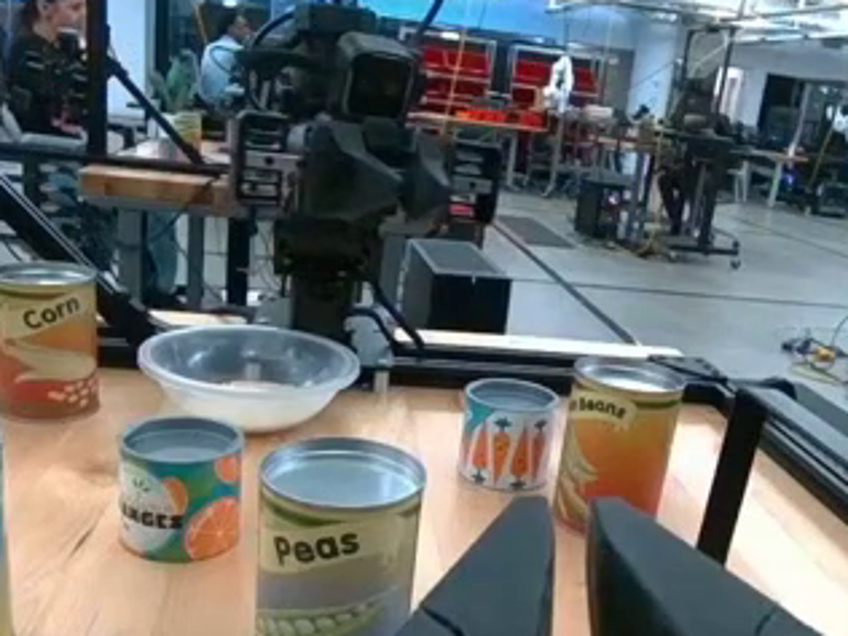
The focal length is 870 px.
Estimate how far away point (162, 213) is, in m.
2.041
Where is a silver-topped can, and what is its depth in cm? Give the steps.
Position in the image: (339, 484)
Endpoints: (257, 568), (413, 574)
Size in pixels = √((413 − 257)² + (574 − 568)²) = 156 px
Physical size ≈ 6.1 cm
Distance = focal length × physical size ÷ size in pixels = 870 × 6.1 ÷ 156 = 34.0 cm
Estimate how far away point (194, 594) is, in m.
0.425
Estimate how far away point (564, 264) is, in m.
4.931
